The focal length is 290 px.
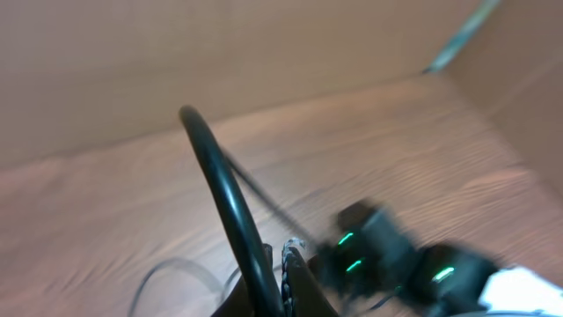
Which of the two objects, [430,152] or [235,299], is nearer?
[235,299]

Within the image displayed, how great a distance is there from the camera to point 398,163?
731mm

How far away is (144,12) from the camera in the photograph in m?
0.434

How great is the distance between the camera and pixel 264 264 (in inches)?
2.59

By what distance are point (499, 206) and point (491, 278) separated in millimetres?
562

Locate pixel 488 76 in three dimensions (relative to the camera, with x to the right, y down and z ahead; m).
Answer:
(0.606, -0.243, 0.832)

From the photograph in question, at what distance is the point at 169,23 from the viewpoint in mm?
465

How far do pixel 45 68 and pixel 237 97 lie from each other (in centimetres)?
35.5

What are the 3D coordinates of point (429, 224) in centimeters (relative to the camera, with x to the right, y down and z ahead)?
(33.9, 15.2, 65.5)

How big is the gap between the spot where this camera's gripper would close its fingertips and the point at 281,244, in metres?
0.501

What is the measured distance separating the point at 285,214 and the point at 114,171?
371 mm

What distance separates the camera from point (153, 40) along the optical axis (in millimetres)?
476

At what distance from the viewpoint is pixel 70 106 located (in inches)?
20.34

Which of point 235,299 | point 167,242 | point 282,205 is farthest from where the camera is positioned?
point 282,205

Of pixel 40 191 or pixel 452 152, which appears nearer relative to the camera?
pixel 40 191

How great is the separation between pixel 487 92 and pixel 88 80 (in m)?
1.016

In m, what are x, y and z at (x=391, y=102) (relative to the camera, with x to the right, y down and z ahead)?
(0.321, -0.167, 0.842)

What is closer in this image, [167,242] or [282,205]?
[167,242]

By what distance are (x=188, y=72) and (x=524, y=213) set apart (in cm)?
87.0

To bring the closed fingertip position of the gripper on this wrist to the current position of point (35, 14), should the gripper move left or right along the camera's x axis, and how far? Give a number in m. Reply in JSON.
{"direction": "left", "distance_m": 0.330}

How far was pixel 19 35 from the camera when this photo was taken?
393 mm

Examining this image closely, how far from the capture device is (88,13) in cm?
40.3

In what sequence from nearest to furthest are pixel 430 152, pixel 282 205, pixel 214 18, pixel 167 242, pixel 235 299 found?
pixel 235 299, pixel 214 18, pixel 167 242, pixel 282 205, pixel 430 152

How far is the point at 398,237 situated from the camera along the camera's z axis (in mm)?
324

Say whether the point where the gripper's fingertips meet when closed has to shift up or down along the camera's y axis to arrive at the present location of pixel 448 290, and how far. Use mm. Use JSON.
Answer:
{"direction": "down", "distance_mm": 93}

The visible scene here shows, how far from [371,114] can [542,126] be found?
44.0 centimetres

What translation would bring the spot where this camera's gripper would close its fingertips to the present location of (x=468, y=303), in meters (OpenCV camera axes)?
(0.171, 0.099, 0.164)
